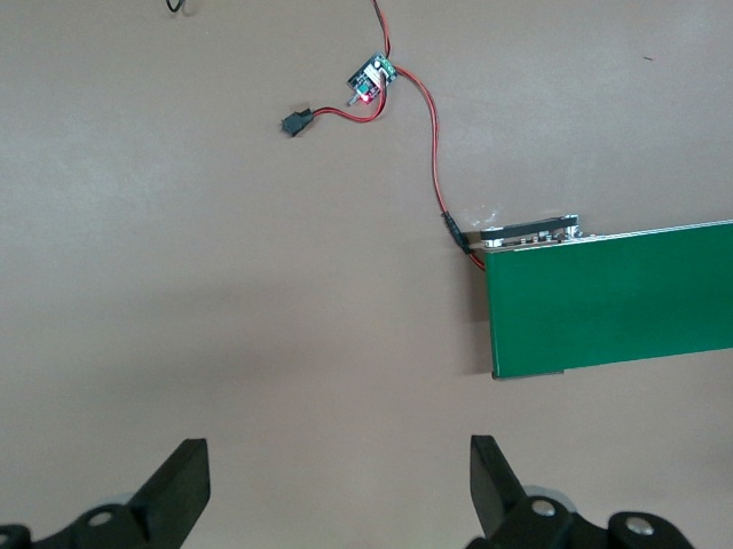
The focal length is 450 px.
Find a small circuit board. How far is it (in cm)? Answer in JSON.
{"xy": [364, 82], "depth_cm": 51.1}
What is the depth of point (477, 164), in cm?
53.9
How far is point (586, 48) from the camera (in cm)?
51.5
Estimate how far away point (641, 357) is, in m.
0.510
